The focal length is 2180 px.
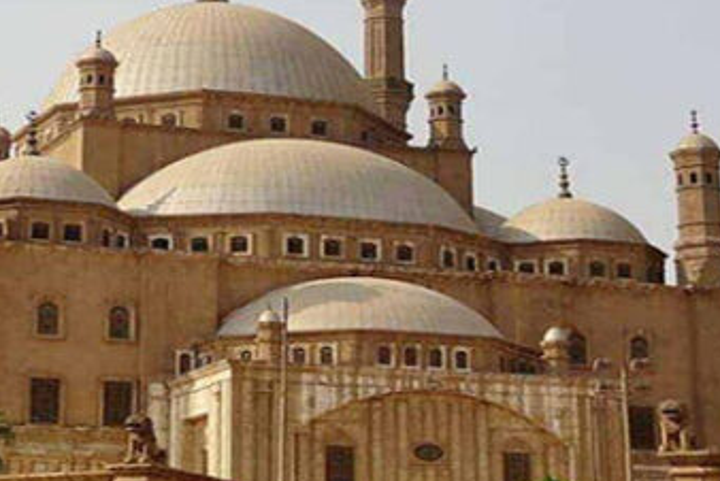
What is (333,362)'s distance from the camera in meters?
48.6

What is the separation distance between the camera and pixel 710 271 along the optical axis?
56686 mm

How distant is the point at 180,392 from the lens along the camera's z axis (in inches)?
1931

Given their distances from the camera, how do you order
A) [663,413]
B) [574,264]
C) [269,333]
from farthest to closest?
[574,264], [269,333], [663,413]

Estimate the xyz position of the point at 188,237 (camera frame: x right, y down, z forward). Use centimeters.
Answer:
(-426, -8, 5404)

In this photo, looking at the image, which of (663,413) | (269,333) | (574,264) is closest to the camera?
(663,413)

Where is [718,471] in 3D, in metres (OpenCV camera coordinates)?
(4.40, 2.83, 27.16)

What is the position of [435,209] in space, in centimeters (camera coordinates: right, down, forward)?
(195, -80, 5649)

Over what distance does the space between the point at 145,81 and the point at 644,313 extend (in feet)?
50.5

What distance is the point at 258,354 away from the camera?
4791 cm

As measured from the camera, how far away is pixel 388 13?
65304 millimetres

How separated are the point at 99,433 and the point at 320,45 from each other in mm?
18528

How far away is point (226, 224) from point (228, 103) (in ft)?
24.2

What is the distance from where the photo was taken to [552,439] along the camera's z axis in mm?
48020

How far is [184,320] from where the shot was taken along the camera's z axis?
2026 inches

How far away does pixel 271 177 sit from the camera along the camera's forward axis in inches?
2159

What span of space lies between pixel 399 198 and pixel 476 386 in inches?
371

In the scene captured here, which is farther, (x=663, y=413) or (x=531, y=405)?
(x=531, y=405)

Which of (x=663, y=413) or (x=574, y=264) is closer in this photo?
(x=663, y=413)

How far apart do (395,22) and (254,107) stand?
6.87 m

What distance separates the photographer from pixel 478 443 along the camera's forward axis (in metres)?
47.3

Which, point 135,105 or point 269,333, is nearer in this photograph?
point 269,333

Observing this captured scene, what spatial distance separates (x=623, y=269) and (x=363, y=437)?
46.4ft
